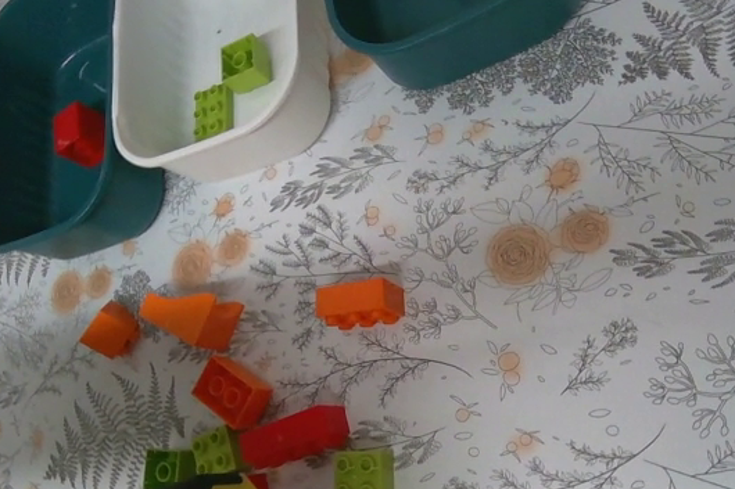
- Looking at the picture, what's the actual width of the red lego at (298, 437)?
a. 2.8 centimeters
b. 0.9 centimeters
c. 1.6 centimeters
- a
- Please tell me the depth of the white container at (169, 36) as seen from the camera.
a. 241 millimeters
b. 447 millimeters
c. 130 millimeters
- b
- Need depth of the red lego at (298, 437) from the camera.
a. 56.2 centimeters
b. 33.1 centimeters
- b
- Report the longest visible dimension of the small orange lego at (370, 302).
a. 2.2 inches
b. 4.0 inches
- a
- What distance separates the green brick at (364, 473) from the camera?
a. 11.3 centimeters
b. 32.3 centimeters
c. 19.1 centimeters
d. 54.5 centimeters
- b
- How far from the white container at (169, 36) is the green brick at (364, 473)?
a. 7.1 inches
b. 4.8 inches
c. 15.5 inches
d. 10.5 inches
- c
